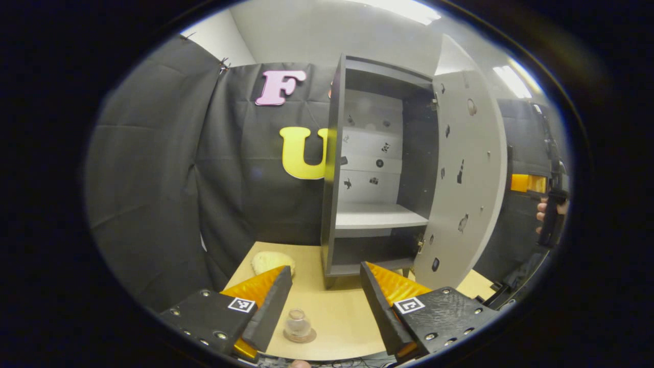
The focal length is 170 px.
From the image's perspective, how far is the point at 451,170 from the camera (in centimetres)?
41.0

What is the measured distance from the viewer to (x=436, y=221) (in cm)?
46.9

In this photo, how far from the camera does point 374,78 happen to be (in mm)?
488

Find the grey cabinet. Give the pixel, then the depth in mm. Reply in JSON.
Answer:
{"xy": [375, 168], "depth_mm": 767}

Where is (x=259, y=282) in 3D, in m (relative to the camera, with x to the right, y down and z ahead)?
(-0.054, 0.089, 0.103)

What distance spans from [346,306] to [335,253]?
0.270 m

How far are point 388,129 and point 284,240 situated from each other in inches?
36.71

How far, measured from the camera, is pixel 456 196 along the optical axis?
383mm

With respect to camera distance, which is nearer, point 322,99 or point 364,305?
point 364,305

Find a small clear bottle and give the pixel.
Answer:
[298,323]

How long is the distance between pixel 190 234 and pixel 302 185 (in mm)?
766

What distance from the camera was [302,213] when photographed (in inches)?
35.91

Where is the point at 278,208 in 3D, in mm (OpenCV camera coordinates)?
(-264, 142, 893)

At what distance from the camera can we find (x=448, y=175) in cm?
42.3

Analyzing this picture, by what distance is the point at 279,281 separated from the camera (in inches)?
4.34

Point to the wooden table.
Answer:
(337,316)

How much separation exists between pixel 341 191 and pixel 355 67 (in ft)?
2.007

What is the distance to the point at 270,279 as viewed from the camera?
0.110 m

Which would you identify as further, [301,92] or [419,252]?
[301,92]

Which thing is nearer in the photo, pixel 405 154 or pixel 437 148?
pixel 437 148
